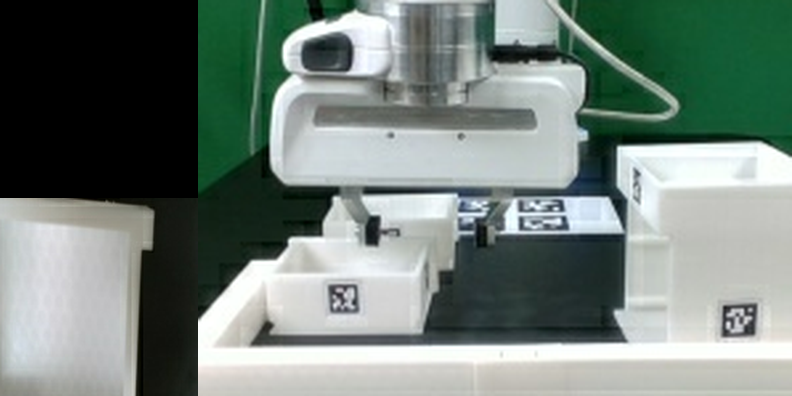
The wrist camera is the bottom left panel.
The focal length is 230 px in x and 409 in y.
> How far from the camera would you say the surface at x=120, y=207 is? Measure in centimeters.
11.5
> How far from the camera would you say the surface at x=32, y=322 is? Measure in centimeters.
13.6
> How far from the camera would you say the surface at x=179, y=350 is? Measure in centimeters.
12.7
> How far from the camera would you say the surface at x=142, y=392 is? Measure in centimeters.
13.3
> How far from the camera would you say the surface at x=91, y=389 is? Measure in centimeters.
13.7
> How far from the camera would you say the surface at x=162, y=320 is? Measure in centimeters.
12.6
